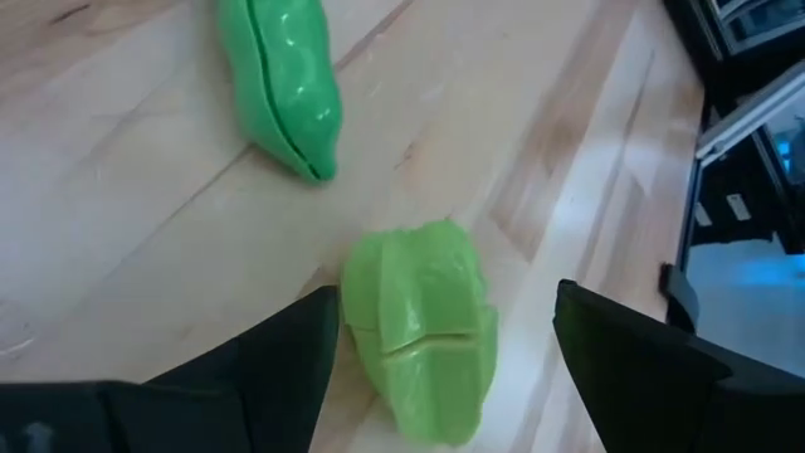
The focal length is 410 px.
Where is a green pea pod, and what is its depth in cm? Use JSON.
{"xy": [283, 76], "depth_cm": 11.7}
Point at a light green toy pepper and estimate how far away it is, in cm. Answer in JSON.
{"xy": [420, 335], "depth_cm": 11.7}
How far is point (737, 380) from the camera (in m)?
0.057
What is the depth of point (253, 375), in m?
0.062
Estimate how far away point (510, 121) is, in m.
0.220
